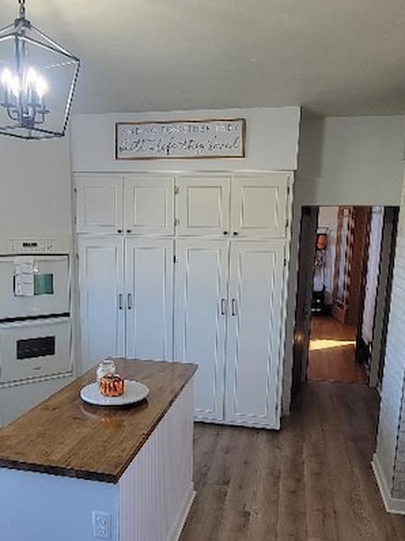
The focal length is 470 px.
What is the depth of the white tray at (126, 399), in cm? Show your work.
Endpoints: (79, 393), (149, 393)
Physical size ≈ 32.9 cm
Apparent size = 149 - 79 = 70 px
Distance = focal length × physical size / apparent size = 470 × 32.9 / 70 = 220.9 cm
